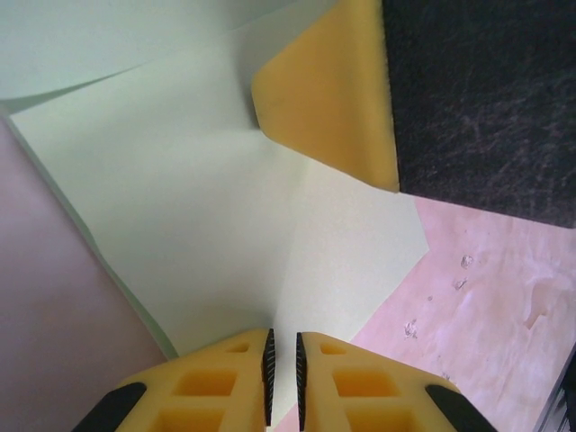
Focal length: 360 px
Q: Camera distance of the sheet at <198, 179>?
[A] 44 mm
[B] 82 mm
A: B
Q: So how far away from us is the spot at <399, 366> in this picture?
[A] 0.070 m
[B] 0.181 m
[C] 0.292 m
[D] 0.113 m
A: A
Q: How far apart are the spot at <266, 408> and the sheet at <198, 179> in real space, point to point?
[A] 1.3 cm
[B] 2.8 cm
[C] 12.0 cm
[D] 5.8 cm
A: D
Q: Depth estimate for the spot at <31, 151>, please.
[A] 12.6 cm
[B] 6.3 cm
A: B
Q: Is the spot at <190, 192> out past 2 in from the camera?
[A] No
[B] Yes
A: B
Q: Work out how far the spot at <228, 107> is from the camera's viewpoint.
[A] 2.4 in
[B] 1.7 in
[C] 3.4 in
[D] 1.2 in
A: C
